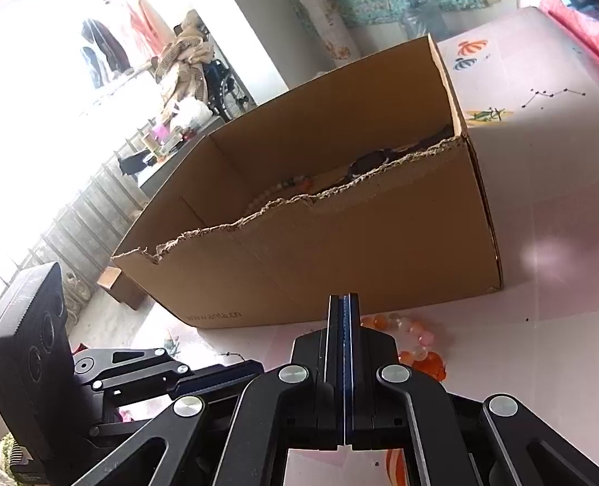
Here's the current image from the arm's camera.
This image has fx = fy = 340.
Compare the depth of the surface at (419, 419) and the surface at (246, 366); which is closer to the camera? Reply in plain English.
The surface at (419, 419) is nearer.
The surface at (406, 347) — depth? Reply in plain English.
I'd estimate 0.6 feet.
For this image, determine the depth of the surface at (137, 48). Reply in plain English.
Estimated at 6.4 feet.
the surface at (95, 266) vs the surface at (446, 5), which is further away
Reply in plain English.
The surface at (95, 266) is further.
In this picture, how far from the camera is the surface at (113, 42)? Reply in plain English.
5.7 feet or so.
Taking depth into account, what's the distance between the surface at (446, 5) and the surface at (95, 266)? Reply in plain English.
About 9.7 feet.
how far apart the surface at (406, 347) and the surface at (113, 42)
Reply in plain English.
I get 8.2 feet.
